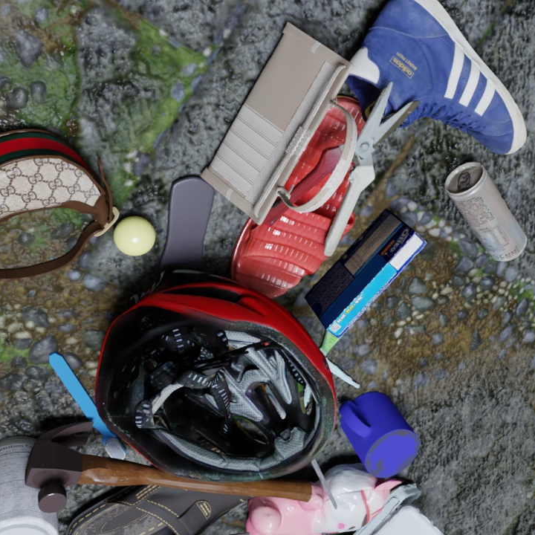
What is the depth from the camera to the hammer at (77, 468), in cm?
77.2
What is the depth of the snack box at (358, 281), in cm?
79.4
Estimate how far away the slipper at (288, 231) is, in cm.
74.2
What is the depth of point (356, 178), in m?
0.675
